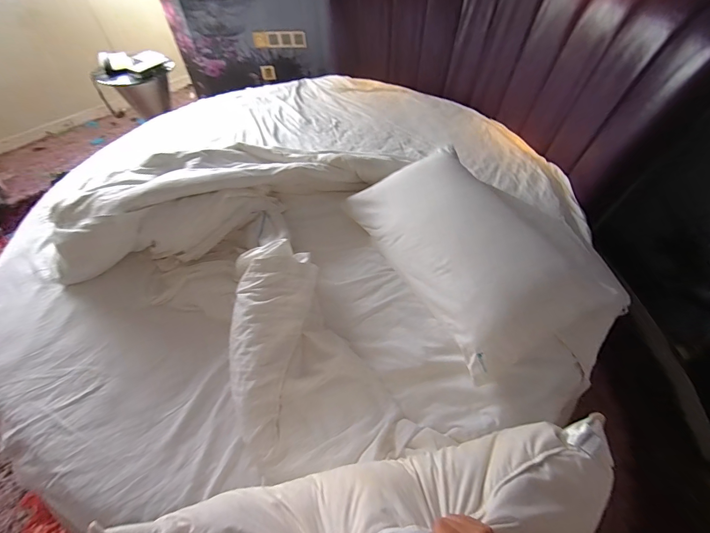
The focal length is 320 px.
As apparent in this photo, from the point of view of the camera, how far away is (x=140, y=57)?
212.2cm

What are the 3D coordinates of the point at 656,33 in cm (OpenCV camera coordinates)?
(89.5, -68.9, 94.3)

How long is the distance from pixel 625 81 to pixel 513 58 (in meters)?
0.521

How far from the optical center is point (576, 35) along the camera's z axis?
1.182m

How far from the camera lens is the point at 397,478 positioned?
0.474 m

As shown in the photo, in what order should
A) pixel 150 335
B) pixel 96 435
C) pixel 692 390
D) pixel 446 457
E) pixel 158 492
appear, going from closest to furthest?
pixel 446 457 < pixel 158 492 < pixel 96 435 < pixel 150 335 < pixel 692 390

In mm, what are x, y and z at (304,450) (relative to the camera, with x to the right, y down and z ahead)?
(-117, 424, 732)

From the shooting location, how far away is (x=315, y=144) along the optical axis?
4.999ft

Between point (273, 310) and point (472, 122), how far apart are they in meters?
1.437

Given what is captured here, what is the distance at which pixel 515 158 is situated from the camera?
149.2 cm

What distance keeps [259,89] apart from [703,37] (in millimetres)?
1885

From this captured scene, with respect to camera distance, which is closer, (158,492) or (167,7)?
(158,492)

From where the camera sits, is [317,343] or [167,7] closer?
[317,343]

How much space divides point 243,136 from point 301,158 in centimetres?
53.4

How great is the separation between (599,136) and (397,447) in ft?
4.441

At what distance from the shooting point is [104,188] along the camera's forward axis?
3.374ft

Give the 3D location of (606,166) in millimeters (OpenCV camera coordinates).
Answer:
(1032, -411, 1303)

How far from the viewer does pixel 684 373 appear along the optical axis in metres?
1.426

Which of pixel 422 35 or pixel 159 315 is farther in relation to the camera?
pixel 422 35

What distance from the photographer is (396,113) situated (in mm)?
1693

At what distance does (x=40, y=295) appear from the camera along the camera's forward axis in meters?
1.025

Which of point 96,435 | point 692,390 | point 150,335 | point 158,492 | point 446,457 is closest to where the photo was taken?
point 446,457

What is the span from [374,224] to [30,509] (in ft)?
4.942
